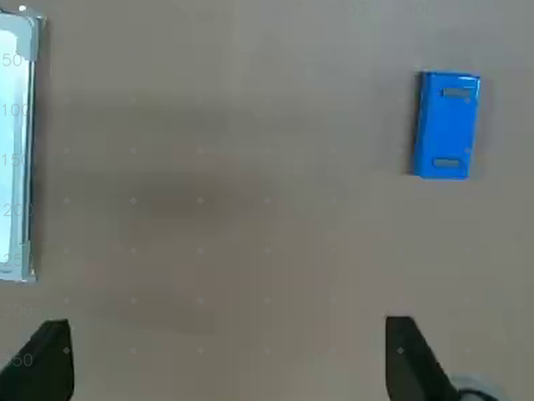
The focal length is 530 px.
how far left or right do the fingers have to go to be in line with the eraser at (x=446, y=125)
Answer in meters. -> 0.193 to the right
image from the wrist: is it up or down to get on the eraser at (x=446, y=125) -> up
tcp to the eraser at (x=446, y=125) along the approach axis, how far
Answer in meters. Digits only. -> 0.386
